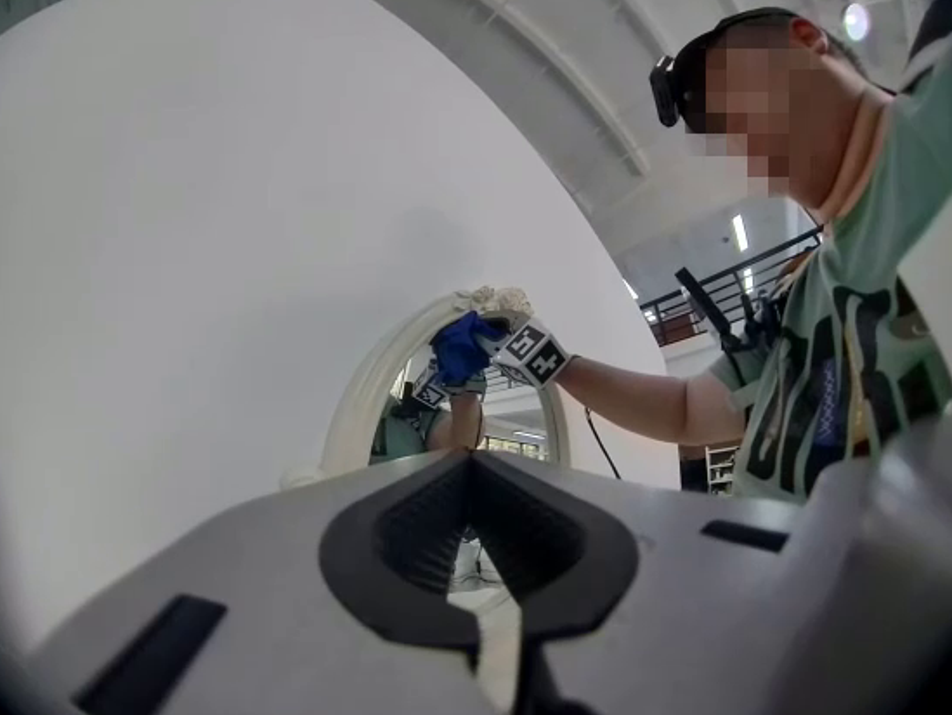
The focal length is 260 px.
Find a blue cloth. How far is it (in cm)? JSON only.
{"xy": [460, 356], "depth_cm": 46.9}
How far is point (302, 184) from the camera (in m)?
0.39
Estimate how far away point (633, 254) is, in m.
4.92
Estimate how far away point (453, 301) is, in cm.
47.7
